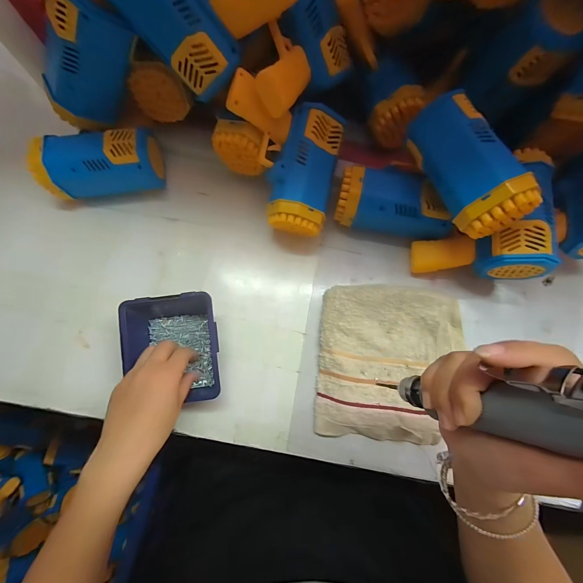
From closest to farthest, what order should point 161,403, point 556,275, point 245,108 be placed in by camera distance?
point 161,403 < point 245,108 < point 556,275

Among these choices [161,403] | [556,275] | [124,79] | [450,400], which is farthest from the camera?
[556,275]

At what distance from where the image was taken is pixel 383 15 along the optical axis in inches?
12.72

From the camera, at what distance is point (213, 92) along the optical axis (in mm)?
330

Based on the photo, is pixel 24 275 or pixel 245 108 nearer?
pixel 245 108

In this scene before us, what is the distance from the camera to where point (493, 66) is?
33.3 cm

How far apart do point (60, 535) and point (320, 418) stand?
256mm

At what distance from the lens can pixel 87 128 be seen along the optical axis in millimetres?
381

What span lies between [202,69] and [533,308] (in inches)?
20.54

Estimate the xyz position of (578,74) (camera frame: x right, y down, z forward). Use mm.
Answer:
(309, -234, 300)

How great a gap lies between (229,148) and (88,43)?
16.9 cm

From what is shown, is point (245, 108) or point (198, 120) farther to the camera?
point (198, 120)

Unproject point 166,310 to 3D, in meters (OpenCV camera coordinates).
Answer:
(-0.166, 0.025, 0.370)

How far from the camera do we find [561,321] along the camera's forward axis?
394 millimetres

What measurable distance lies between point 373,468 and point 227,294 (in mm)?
288

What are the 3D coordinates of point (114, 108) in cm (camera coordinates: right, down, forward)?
(-23.8, -24.6, 37.4)

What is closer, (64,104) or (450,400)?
(450,400)

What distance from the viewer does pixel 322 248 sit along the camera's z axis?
39.9cm

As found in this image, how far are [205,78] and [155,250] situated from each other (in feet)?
0.743

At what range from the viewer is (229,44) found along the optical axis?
30.1 centimetres

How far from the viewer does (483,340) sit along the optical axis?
38.3cm

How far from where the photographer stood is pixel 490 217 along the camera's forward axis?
27.3 cm

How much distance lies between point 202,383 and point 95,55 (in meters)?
0.393
